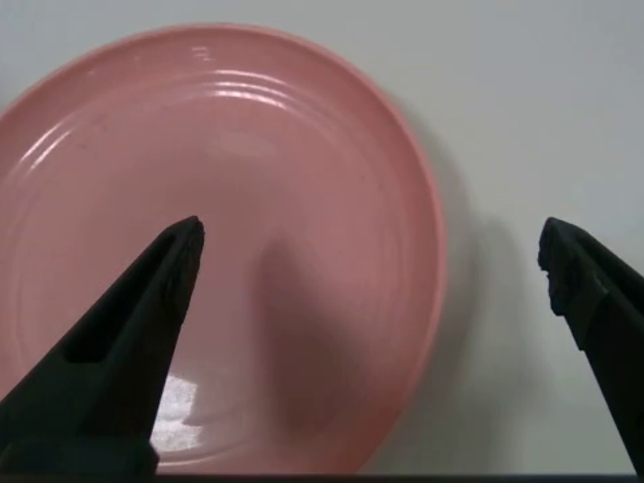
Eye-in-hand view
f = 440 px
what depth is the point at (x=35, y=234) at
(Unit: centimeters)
16.6 centimeters
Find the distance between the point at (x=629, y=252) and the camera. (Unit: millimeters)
130 millimeters
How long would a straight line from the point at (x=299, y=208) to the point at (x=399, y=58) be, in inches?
2.8 inches
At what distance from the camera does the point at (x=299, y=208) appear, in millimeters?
152 millimeters
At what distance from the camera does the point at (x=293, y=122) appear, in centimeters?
16.5 centimeters
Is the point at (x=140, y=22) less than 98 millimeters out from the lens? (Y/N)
N
